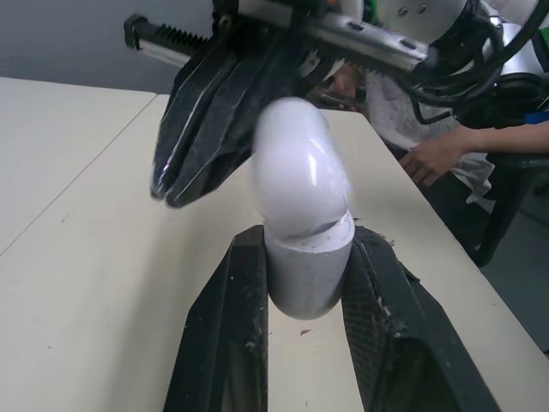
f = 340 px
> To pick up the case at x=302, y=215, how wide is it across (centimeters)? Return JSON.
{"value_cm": 1.8}
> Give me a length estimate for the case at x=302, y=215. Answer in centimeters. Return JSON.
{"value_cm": 5.3}
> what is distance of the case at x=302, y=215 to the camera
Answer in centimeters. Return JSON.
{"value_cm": 6.6}
